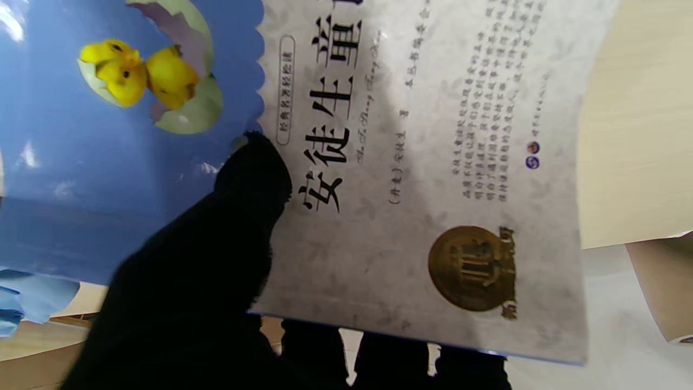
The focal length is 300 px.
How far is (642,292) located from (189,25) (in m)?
0.66

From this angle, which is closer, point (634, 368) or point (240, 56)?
point (240, 56)

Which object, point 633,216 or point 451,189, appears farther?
point 633,216

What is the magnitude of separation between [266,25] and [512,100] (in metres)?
0.09

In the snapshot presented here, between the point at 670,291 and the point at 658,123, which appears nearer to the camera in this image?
the point at 658,123

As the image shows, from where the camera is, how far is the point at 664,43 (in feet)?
0.42

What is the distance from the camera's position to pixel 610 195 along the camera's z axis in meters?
0.26

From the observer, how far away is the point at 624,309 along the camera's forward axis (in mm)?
441

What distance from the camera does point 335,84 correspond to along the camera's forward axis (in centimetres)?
10.8

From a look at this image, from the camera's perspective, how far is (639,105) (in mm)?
164

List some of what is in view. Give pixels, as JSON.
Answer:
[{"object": "blue-and-grey paperback book", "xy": [422, 179]}]

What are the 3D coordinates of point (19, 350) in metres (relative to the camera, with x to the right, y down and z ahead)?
(-0.623, 0.298, 0.574)

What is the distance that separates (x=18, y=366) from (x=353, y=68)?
2.811ft

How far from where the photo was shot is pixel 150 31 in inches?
3.79

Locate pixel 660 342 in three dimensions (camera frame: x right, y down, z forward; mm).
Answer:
(471, 202, 412)

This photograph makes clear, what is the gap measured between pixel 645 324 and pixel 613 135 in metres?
0.43

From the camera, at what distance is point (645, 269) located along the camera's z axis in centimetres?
44.9

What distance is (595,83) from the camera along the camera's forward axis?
5.82 inches
